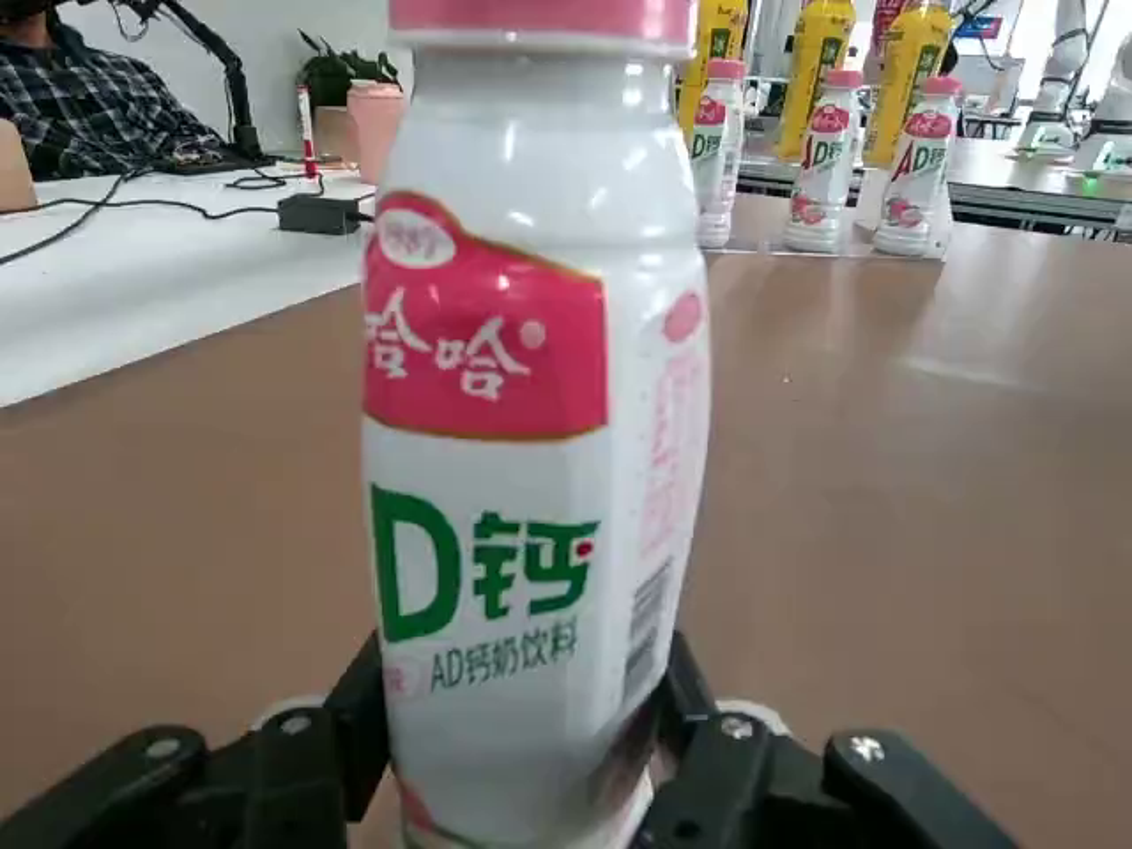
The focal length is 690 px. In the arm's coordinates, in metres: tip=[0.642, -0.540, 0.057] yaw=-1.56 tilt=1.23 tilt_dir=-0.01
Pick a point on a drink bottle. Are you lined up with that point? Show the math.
Drink bottle: pixel (533, 407)
Spot straight below the gripper: (526, 816)
Offset right in the image ≈ 0.001 m
Offset up in the image ≈ -0.045 m, ignoring height (the point only appears above the landing spot because of the viewpoint)
Image right, in the arm's axes = (cos(yaw), sin(yaw)) = (cos(-1.56), sin(-1.56)) = (0.011, -1.000)
Image up, in the arm's axes = (-sin(yaw), cos(yaw)) = (1.000, 0.011)
Move = offset right × image right + offset up × image up = 0.001 × (0.011, -1.000) + (-0.045) × (1.000, 0.011) = (-0.045, -0.001) m
Goal = tip + move = (0.642, -0.540) + (-0.045, -0.001) = (0.597, -0.541) m
Distance to move = √((-0.045)² + (-0.001)²) = 0.045 m
Lined up (within 0.02 m)? 0.045 ≥ 0.02, so no
